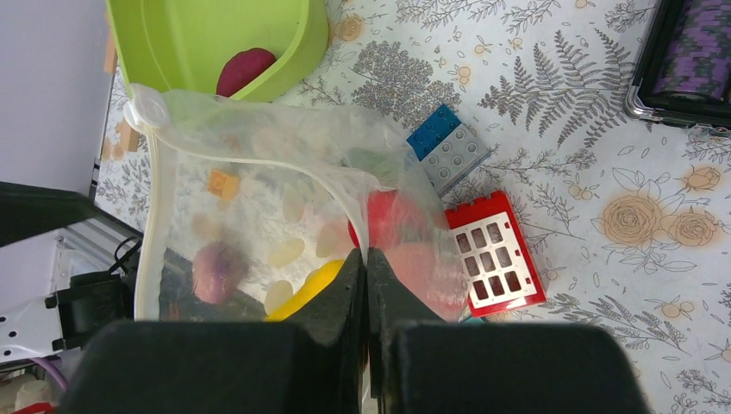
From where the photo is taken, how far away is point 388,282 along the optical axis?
10.5 cm

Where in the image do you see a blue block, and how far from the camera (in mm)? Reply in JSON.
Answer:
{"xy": [447, 141], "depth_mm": 334}

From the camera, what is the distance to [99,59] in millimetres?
641

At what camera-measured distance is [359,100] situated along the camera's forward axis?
408 millimetres

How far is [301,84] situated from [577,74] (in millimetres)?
290

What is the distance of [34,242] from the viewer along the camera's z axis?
658mm

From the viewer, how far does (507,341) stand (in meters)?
0.033

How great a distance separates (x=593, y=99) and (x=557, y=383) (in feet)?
1.148

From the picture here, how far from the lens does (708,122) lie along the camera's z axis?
0.253 m

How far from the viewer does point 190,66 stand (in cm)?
51.6

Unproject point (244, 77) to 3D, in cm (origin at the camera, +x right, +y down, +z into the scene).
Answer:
(-13.9, -14.9, 41.4)

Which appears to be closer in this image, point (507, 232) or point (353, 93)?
point (507, 232)

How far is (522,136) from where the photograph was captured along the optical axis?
1.111ft

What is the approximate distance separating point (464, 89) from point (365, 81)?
0.108 metres

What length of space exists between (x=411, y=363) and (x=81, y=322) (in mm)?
520

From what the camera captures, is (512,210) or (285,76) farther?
(285,76)

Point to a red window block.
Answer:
(496, 250)

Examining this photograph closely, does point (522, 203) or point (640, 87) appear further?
point (522, 203)

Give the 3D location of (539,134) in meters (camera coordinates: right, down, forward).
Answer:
(0.152, -0.069, 0.332)
